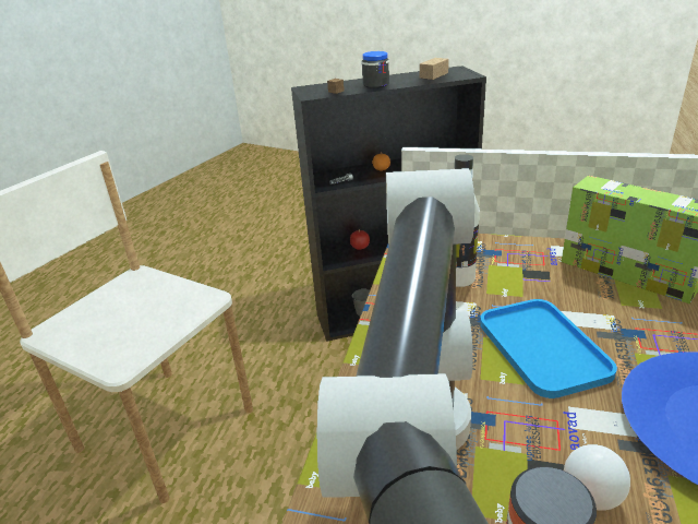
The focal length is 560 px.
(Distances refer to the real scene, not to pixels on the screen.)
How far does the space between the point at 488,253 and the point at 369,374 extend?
0.735 metres

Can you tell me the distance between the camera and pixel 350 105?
6.234 feet

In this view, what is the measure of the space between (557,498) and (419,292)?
233 mm

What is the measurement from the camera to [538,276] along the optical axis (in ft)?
3.302

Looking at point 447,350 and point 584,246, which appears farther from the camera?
point 584,246

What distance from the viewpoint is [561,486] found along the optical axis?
514mm

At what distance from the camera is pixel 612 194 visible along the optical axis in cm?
92.7

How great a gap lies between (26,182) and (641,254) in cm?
142.7

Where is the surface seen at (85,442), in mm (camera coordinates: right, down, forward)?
(-845, 579, 1788)

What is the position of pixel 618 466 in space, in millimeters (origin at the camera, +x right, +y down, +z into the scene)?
(283, 215, 585)

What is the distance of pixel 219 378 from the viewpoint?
2.007m

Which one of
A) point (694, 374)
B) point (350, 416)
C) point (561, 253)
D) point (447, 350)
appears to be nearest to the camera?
point (350, 416)

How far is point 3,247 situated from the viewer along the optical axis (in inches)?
55.86

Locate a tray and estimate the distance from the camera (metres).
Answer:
(548,348), 0.835 metres

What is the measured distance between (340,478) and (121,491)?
151.6 cm

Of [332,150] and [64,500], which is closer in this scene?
[64,500]

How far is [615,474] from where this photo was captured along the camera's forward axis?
579 millimetres

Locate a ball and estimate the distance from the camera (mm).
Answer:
[600,474], 579 mm

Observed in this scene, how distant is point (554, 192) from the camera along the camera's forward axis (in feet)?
4.102
